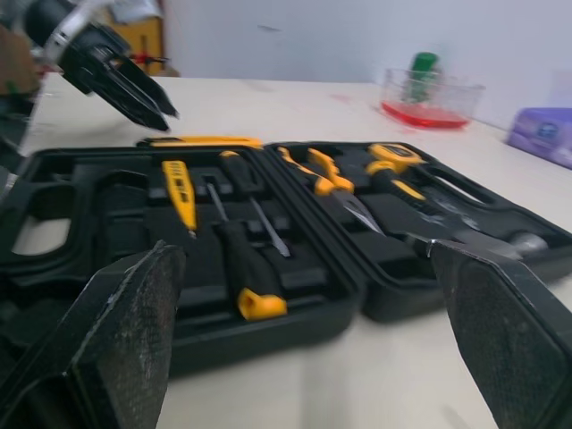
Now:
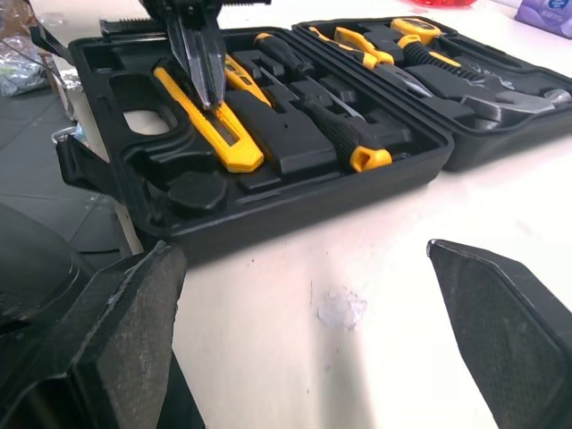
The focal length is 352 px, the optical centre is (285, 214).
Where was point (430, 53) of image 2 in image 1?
[396, 182]
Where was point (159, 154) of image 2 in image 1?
[25, 276]
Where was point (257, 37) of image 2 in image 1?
[220, 155]
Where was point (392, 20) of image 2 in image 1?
[371, 145]
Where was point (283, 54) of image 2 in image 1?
[238, 173]
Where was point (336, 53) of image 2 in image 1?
[290, 176]
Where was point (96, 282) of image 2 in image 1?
on the gripper
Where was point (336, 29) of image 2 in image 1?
[308, 150]
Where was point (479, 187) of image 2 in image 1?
[405, 347]
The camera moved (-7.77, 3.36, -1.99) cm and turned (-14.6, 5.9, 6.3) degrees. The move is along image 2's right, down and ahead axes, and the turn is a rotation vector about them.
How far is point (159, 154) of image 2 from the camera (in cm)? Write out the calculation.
Same point in image 1: (25, 276)
Lens distortion: small
Corrected for the turn = (25, 276) rotated by (14.6, -5.9, -6.3) degrees = (-24, 219)
Shift in x = -24 - 159 = -183 px
Pixels from centre = -24 - 285 = -309 px
Depth = (focal length * move right - pixels from centre * move ahead) / shift = (352 * (-7.77) - (-309) * (-1.99)) / (-183) = (-2735.04 - 614.91) / (-183) = -3349.95 / (-183) = 18.3 cm
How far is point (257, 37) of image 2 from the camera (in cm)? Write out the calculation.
Same point in image 1: (220, 155)
Lens distortion: small
Corrected for the turn = (220, 155) rotated by (14.6, -5.9, -6.3) degrees = (163, 64)
Shift in x = 163 - 257 = -94 px
Pixels from centre = 163 - 285 = -122 px
Depth = (focal length * move right - pixels from centre * move ahead) / shift = (352 * (-7.77) - (-122) * (-1.99)) / (-94) = (-2735.04 - 242.78) / (-94) = -2977.82 / (-94) = 31.7 cm
